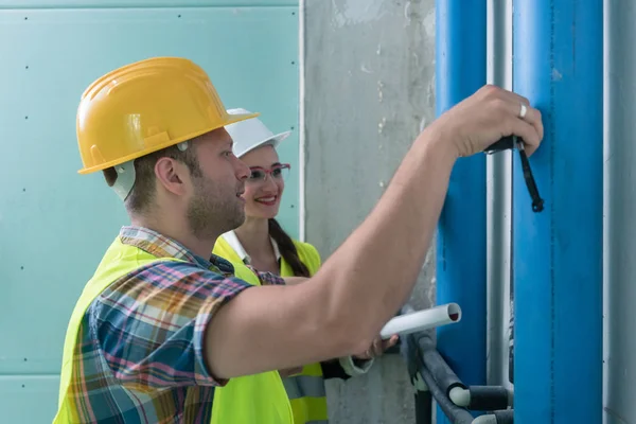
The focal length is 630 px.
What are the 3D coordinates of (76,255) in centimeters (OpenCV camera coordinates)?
(-87, 16, 227)

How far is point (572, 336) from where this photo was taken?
0.78 meters

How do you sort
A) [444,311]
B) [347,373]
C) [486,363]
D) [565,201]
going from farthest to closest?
[347,373], [486,363], [444,311], [565,201]

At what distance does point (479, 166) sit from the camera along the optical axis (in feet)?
4.27

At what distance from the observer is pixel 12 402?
7.41ft

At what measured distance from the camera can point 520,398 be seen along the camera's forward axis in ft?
2.73

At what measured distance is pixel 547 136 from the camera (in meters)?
0.78

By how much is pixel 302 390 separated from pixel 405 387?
1.30ft

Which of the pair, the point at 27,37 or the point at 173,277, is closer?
the point at 173,277

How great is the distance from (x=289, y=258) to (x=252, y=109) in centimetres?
62

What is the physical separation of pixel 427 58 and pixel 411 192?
142 centimetres

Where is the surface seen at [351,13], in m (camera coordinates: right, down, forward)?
(0.11, -0.64, 2.03)

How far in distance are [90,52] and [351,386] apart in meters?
1.47

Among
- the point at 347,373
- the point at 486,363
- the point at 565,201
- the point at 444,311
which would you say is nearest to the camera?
the point at 565,201

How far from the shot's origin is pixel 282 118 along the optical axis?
2.23 metres

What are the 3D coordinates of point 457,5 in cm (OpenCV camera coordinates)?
(29, -42, 129)

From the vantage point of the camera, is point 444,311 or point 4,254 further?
point 4,254

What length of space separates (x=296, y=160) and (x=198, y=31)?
0.57 metres

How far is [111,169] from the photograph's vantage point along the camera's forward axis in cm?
105

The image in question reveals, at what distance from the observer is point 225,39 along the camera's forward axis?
2.22 m

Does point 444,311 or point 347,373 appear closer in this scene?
point 444,311

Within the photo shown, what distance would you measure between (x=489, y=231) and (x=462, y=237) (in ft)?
0.50

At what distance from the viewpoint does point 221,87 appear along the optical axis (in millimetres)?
2223
